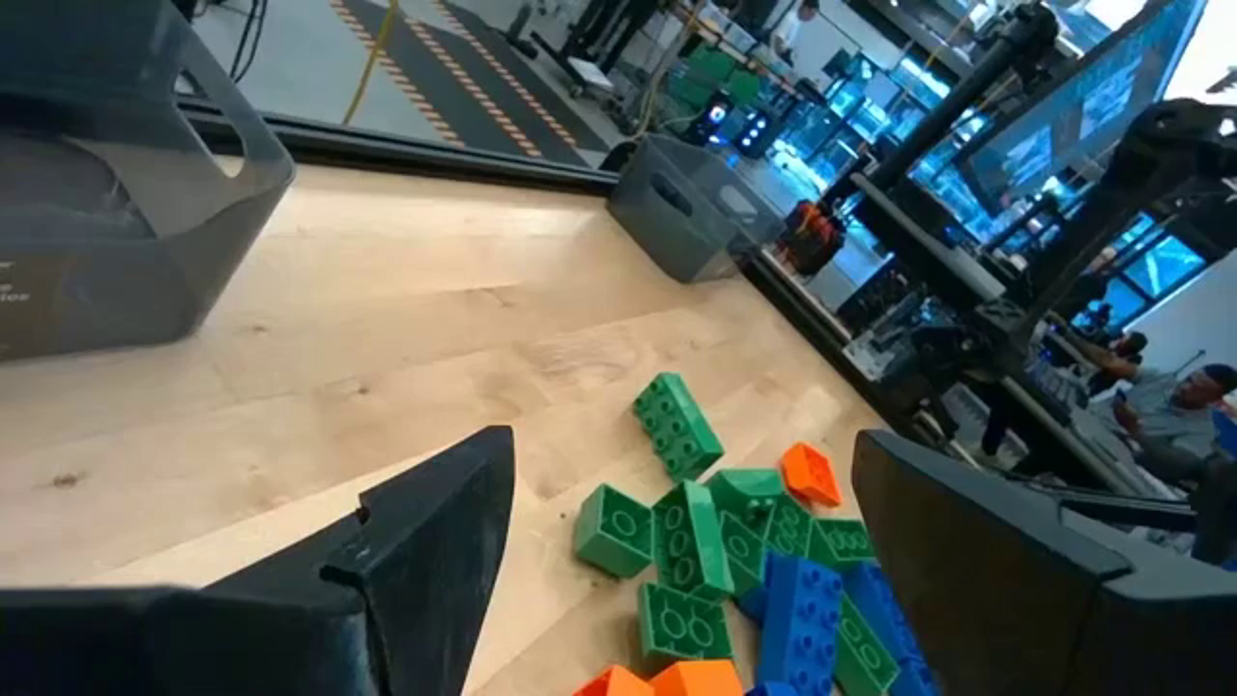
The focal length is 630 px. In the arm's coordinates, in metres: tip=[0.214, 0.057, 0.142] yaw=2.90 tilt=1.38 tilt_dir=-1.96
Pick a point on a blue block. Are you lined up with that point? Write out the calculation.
Blue block: at (805, 586)
Spot straight below the gripper: below the picture
Error right in the picture ~ 0.187 m
Error up in the picture ~ 0.121 m
Picture right, in the arm's axes = (cos(yaw), sin(yaw)) = (cos(2.90), sin(2.90)) = (-0.971, 0.239)
Picture up, in the arm's axes = (-sin(yaw), cos(yaw)) = (-0.239, -0.971)
Move = error right * picture right + error up * picture up = 0.187 * (-0.971, 0.239) + 0.121 * (-0.239, -0.971) = (-0.210, -0.073) m
Goal = tip + move = (0.214, 0.057) + (-0.210, -0.073) = (0.004, -0.016) m
Length of the move = sqrt((-0.210)**2 + (-0.073)**2) = 0.222 m
Lined up (within 0.02 m)? 0.222 >= 0.02, so no
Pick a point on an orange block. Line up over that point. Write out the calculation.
Orange block: at (805, 464)
Spot straight below the gripper: below the picture
Error right in the picture ~ 0.255 m
Error up in the picture ~ 0.268 m
Picture right, in the arm's axes = (cos(yaw), sin(yaw)) = (cos(2.90), sin(2.90)) = (-0.971, 0.239)
Picture up, in the arm's axes = (-sin(yaw), cos(yaw)) = (-0.239, -0.971)
Move = error right * picture right + error up * picture up = 0.255 * (-0.971, 0.239) + 0.268 * (-0.239, -0.971) = (-0.312, -0.199) m
Goal = tip + move = (0.214, 0.057) + (-0.312, -0.199) = (-0.098, -0.142) m
Length of the move = sqrt((-0.312)**2 + (-0.199)**2) = 0.370 m
Lined up before the move (within 0.02 m)? 0.370 >= 0.02, so no
